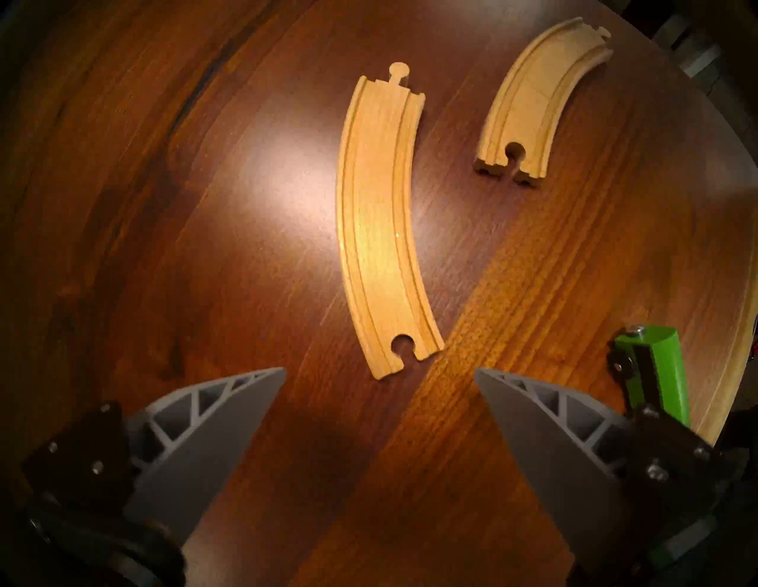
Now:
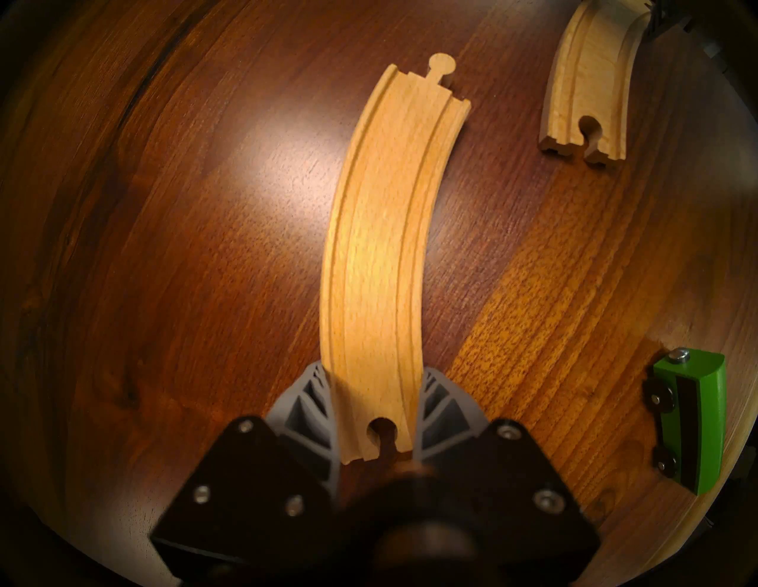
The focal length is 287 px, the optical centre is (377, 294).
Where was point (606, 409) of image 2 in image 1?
[576, 375]
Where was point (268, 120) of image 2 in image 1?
[304, 142]
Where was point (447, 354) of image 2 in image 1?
[445, 327]
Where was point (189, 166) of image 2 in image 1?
[237, 176]
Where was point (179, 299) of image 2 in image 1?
[228, 283]
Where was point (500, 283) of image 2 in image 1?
[485, 272]
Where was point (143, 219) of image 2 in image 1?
[195, 218]
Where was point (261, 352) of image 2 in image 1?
[298, 326]
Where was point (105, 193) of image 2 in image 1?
[156, 194]
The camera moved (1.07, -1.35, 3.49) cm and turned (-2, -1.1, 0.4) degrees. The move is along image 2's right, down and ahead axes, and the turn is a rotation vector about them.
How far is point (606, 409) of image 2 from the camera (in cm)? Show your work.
In image 1: (576, 375)
Lens distortion: too large to triangulate
Depth: about 12.1 cm
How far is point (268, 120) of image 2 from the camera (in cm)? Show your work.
In image 1: (304, 142)
Lens distortion: too large to triangulate
Depth: about 12.6 cm
